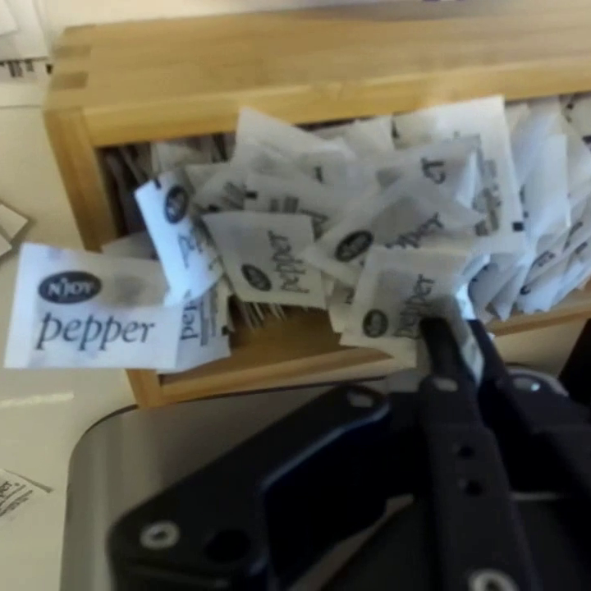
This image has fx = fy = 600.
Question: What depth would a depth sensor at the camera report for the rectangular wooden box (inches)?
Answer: 5.1 inches.

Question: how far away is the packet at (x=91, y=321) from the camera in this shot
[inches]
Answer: 5.3 inches.

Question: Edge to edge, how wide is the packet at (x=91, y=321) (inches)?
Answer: 1.4 inches.

